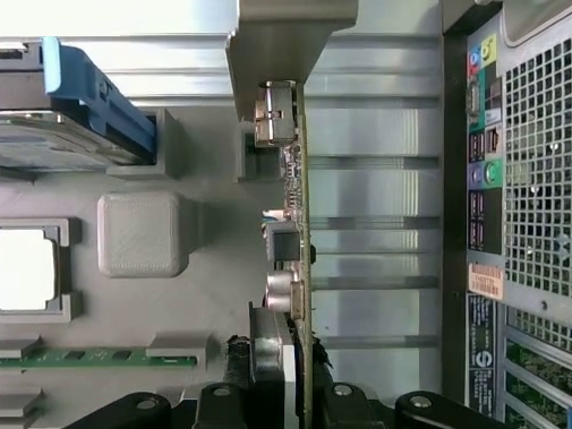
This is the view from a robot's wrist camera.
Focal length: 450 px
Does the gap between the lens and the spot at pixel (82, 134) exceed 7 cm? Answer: yes
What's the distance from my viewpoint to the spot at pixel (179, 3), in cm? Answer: around 28.8 cm
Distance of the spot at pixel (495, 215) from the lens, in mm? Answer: around 254 mm
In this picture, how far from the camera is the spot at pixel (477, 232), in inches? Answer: around 10.7 in
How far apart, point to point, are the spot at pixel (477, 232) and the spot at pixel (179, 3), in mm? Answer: around 237 mm
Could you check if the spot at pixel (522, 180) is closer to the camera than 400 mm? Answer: yes
